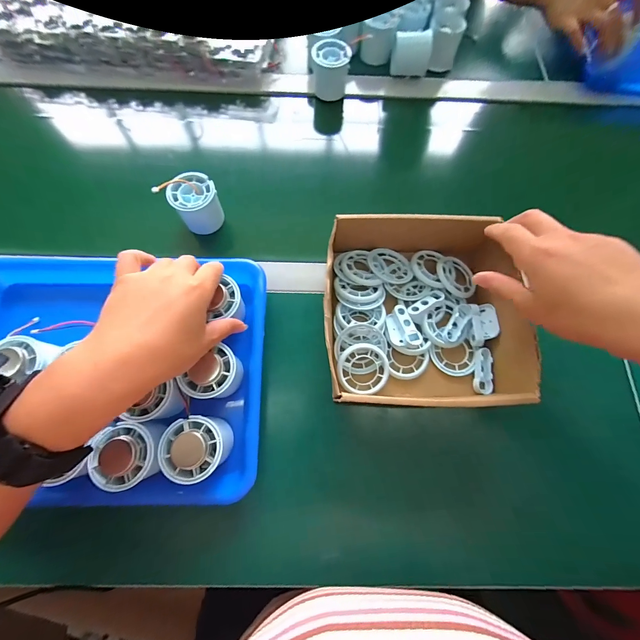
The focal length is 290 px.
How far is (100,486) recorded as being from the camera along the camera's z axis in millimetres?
252

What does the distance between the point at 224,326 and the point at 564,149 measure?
1326 mm

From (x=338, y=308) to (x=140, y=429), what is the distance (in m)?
0.227

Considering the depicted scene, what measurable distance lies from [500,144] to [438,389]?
1.400 metres

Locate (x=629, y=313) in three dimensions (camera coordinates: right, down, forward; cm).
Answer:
(20.5, -0.4, 19.6)

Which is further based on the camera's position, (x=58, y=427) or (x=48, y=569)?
(x=48, y=569)

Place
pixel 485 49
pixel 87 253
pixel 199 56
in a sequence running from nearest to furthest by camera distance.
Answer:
pixel 199 56 → pixel 485 49 → pixel 87 253

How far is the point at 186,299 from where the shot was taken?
0.748 ft

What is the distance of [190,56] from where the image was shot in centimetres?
44.9

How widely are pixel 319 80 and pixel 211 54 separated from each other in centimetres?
16.3

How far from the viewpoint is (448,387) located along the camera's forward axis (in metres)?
0.330

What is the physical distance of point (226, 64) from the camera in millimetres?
444

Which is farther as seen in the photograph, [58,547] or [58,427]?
[58,547]

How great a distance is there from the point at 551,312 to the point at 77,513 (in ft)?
1.629

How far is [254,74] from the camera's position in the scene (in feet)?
1.530

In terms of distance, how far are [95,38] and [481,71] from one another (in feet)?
2.537

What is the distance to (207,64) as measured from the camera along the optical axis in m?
0.443

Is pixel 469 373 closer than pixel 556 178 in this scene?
Yes

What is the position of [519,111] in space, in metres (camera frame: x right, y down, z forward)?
(0.755, -0.788, 1.115)

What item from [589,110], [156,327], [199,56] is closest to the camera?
[156,327]

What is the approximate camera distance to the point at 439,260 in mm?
362

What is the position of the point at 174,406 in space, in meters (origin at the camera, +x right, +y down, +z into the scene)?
(-0.138, 0.082, 0.279)

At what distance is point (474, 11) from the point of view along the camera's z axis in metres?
0.608
